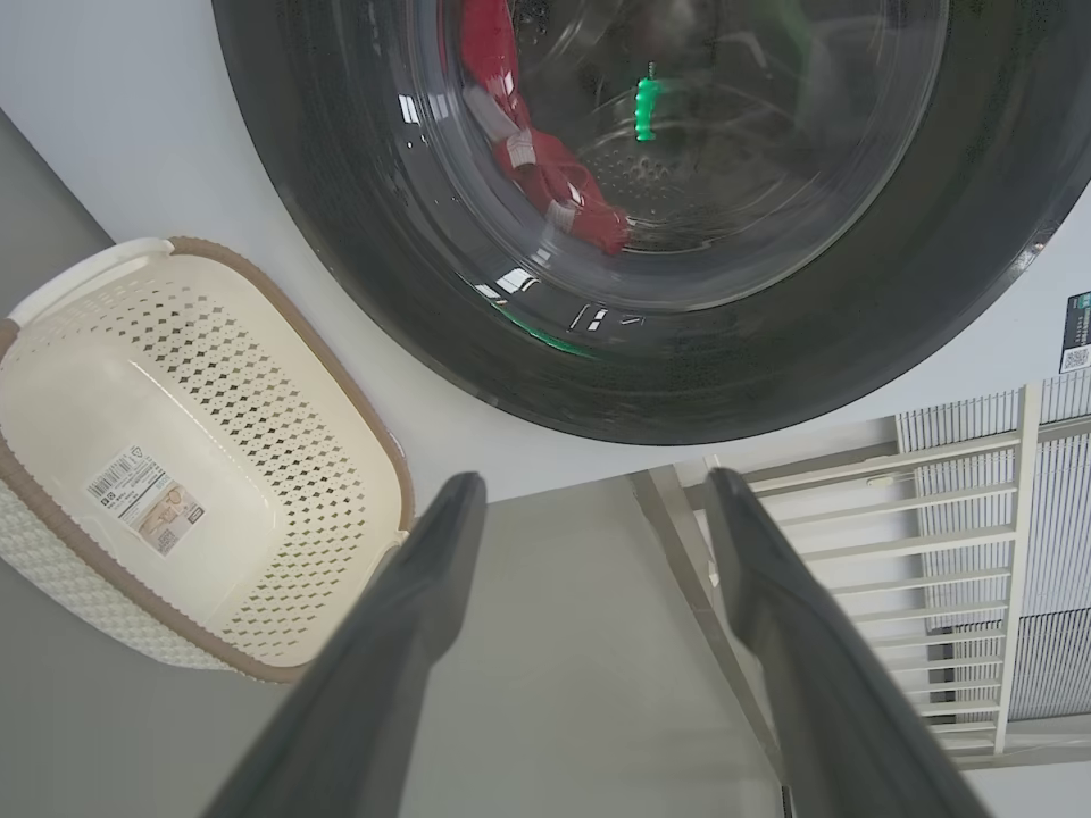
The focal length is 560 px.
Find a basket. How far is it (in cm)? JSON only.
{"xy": [161, 456], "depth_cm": 47.0}
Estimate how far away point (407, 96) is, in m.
0.346
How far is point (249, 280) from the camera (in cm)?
43.0
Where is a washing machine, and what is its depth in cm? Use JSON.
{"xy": [661, 231], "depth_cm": 44.9}
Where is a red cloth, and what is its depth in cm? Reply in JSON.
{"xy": [540, 166], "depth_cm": 44.6}
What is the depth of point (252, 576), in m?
0.514
